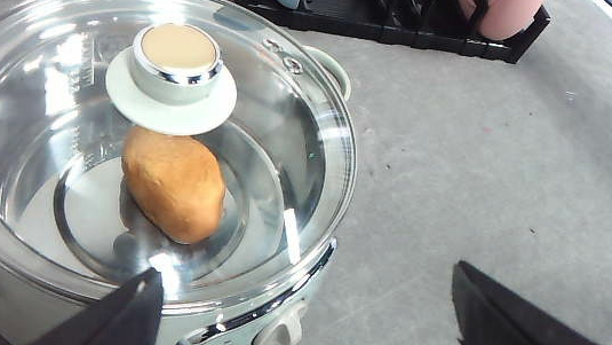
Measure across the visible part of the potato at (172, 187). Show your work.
Real size ≈ 6.6 cm
Endpoints: (126, 178), (223, 197)
Size in pixels = √((223 - 126)² + (197 - 178)²) = 99 px
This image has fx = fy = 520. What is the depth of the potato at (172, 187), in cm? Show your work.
Depth = focal length × real size / size in pixels = 520 × 6.6 / 99 = 34.7 cm
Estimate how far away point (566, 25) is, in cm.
87.2
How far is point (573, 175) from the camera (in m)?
0.638
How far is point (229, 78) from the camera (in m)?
0.304
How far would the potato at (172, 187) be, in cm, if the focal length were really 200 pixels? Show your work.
Depth = focal length × real size / size in pixels = 200 × 6.6 / 99 = 13.3 cm
